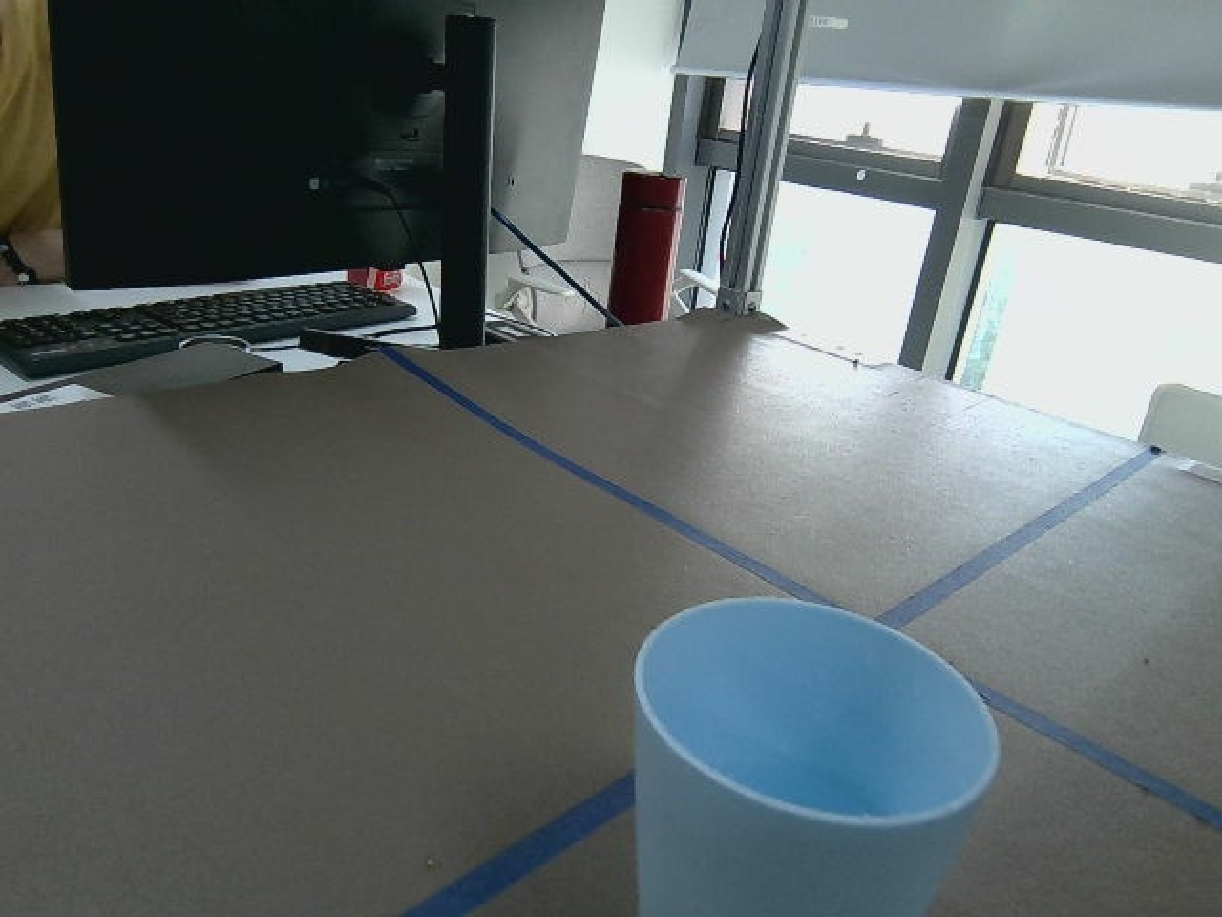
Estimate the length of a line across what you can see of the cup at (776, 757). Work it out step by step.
Physical size ≈ 7.3 cm
Endpoints: (636, 757), (997, 757)
Size in pixels = 997 − 636 = 361 px
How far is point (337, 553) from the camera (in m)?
0.387
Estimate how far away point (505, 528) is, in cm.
42.4
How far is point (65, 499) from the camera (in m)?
0.401
